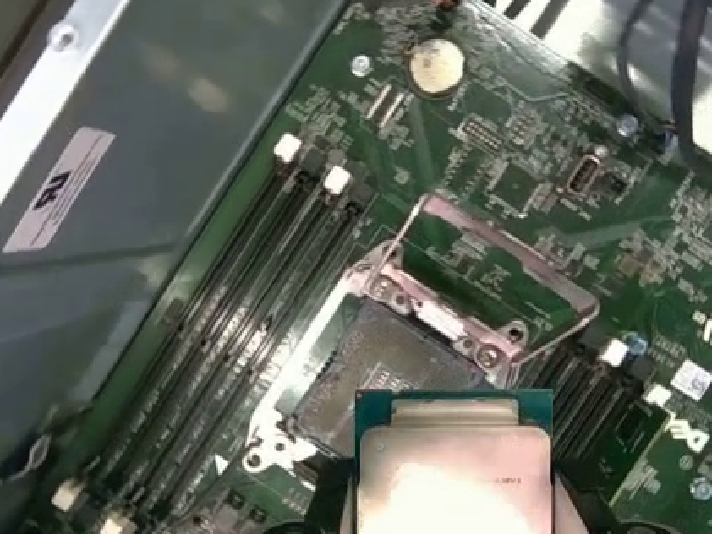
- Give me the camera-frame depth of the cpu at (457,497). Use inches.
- 6 inches
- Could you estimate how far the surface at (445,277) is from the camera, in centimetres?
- 25 centimetres
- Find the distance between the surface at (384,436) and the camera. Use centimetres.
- 15 centimetres
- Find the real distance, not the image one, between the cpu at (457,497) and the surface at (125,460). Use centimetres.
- 16 centimetres
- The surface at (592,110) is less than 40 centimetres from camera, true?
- Yes
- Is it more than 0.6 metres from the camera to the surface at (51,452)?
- No
